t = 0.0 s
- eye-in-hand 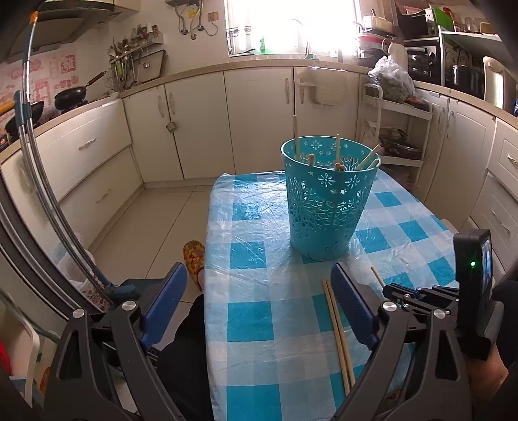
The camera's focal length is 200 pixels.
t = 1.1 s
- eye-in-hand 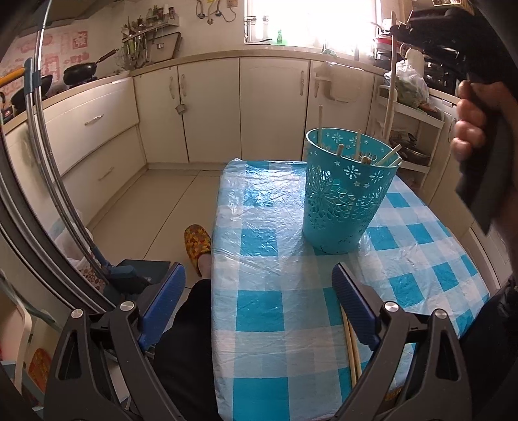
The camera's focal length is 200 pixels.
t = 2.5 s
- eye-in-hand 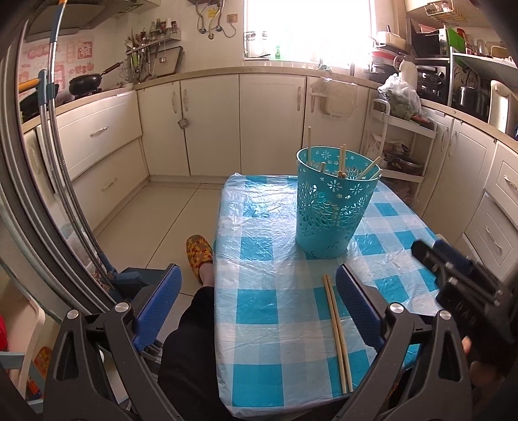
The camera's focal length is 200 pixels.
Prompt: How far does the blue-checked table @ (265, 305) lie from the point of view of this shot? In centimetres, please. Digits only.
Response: 25.2

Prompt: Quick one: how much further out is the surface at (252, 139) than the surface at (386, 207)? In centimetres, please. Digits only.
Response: 69.3

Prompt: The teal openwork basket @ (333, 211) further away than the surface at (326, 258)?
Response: no

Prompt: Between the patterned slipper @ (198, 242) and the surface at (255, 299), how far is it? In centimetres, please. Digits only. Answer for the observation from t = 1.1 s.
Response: 51.6

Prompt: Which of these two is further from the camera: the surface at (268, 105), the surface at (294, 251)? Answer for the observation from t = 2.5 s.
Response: surface at (268, 105)

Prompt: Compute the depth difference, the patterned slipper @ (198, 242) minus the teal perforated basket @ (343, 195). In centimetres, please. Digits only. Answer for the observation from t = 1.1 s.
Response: 48.6

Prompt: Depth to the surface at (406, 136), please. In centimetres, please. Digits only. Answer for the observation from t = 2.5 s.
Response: 91.8

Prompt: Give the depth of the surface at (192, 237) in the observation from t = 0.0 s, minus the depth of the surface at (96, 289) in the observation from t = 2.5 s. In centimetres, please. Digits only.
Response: 67.9

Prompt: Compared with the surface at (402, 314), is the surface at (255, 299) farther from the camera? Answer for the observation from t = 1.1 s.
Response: yes

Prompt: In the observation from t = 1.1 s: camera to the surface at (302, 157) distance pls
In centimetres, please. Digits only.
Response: 115.3

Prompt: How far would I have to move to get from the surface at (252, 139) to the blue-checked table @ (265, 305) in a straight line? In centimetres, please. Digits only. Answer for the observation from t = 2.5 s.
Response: 104.1

